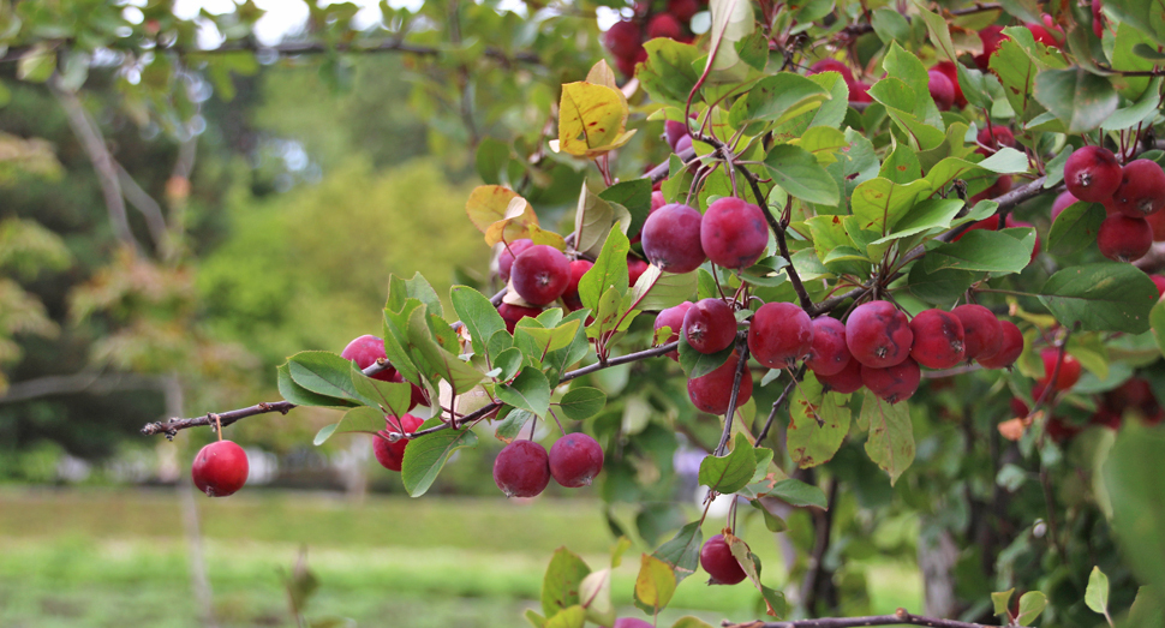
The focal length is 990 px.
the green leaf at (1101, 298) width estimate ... 3 centimeters.
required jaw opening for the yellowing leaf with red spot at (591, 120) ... 3 centimeters.
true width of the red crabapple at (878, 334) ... 3 centimeters.
